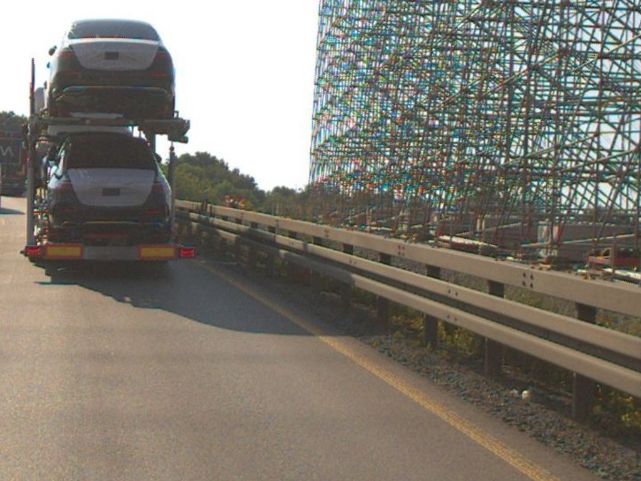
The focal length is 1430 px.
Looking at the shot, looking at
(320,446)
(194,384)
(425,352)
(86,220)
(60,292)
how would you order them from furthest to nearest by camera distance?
(86,220), (60,292), (425,352), (194,384), (320,446)

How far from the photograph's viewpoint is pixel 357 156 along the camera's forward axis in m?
65.0

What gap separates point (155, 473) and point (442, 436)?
6.53 feet

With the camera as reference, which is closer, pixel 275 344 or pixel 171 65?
pixel 275 344

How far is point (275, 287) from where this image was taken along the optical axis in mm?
20103

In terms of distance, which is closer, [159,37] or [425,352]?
[425,352]

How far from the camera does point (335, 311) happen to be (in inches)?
653

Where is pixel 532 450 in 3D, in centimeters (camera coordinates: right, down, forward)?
(119, 114, 845)

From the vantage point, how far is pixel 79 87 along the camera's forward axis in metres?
20.2

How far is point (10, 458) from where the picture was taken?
760cm

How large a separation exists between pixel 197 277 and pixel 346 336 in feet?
24.1

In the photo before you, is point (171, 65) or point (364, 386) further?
point (171, 65)

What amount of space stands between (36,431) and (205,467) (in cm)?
141

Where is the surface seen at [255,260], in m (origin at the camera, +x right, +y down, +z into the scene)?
(-1.15, 0.34, 25.34)

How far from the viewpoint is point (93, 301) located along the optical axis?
17.2 metres

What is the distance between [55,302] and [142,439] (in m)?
8.87

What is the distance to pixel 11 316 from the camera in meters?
15.1

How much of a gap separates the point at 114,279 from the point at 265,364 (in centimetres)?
923

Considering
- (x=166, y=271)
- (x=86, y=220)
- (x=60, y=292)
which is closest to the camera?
(x=60, y=292)

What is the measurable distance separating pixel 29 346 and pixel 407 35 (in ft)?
135

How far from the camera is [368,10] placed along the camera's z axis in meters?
62.8

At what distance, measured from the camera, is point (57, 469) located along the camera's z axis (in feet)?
24.1

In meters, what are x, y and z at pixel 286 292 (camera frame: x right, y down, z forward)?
(-0.47, 0.66, 19.23)
